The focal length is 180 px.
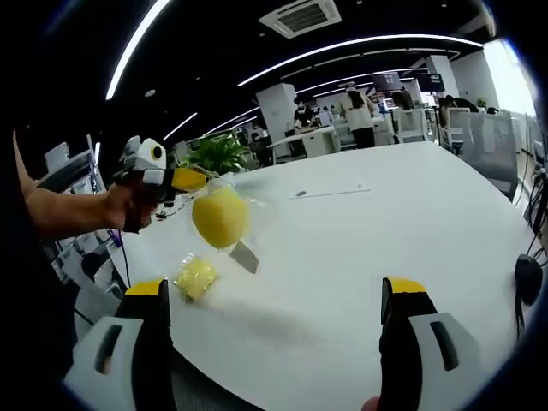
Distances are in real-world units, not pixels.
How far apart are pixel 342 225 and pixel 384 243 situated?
120mm

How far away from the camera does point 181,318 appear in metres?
0.271

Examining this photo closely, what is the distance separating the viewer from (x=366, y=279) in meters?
0.243

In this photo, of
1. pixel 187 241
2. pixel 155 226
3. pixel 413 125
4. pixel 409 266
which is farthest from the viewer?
pixel 413 125

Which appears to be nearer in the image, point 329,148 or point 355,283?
point 355,283

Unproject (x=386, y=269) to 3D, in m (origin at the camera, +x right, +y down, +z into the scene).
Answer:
(0.183, 0.110, 0.241)

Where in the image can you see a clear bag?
[231, 218]

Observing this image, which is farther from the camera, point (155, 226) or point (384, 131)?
point (384, 131)

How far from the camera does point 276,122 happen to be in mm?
5441

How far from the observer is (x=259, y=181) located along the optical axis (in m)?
1.032

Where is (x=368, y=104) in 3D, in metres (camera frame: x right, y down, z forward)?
(1.364, -1.434, 2.098)

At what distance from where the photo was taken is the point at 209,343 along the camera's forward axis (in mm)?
210

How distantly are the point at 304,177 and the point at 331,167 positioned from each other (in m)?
0.147

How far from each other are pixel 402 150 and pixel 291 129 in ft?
16.548

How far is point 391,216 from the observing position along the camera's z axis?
353mm

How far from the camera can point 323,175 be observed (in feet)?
2.476

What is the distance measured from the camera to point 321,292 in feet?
0.839

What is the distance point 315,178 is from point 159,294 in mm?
735

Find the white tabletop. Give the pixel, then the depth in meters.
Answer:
[360, 249], 0.309 meters
